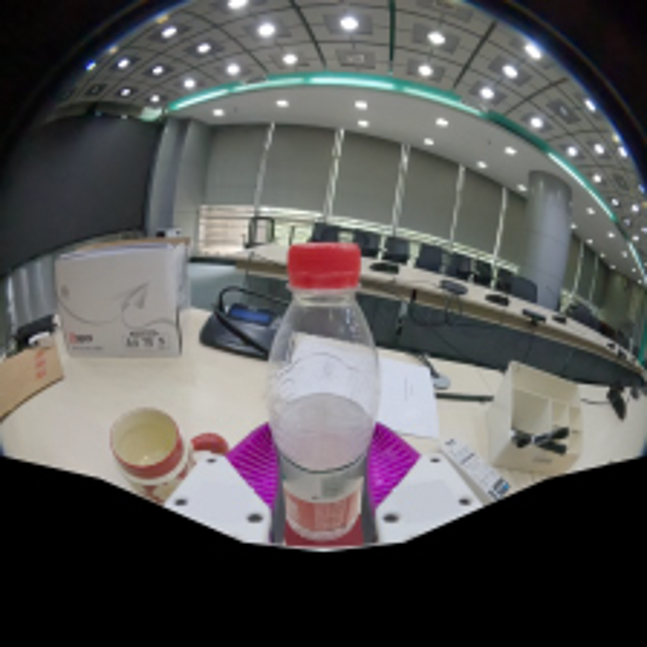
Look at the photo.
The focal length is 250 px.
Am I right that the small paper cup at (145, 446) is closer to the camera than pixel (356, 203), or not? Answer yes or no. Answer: Yes.
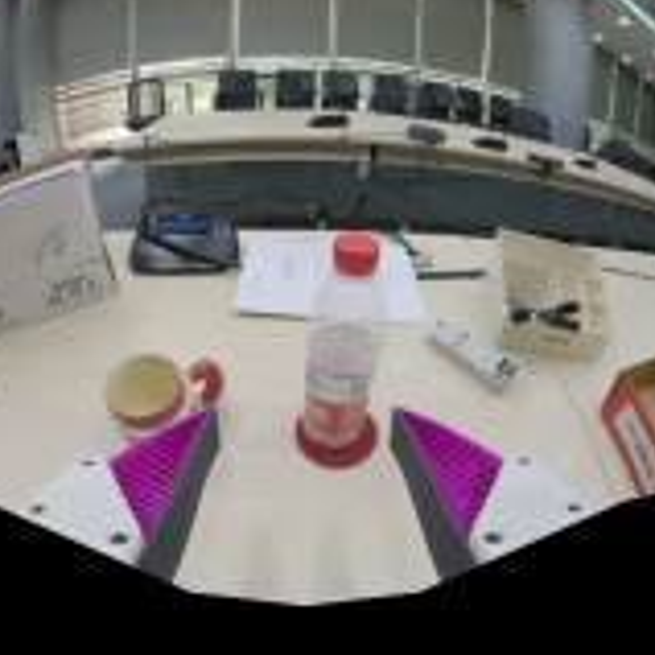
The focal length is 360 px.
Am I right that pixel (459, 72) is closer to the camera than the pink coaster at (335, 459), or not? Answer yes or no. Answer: No.
